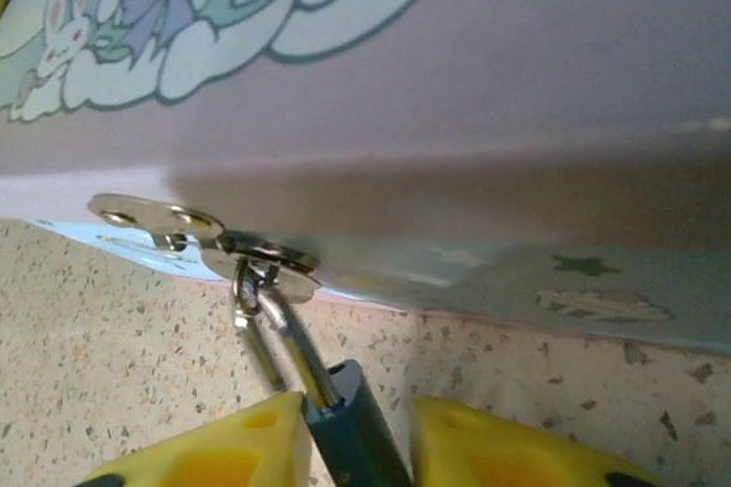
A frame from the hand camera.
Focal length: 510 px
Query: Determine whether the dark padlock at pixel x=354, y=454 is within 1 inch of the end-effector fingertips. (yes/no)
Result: yes
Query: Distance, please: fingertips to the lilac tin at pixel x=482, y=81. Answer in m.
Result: about 0.074 metres
